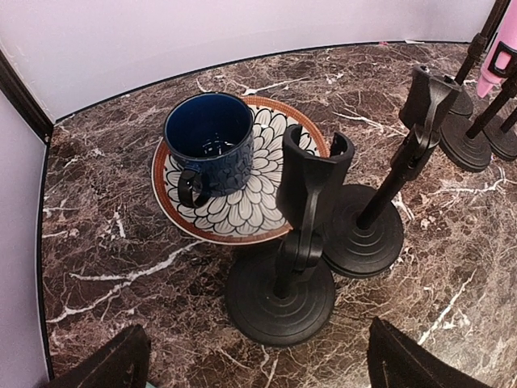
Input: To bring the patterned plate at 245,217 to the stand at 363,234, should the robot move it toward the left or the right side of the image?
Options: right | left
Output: right
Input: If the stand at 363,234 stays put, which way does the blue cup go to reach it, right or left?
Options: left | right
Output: right
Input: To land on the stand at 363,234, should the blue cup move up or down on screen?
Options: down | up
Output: down
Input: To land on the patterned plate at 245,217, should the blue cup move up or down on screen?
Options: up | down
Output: down
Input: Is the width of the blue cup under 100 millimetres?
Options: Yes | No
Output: Yes
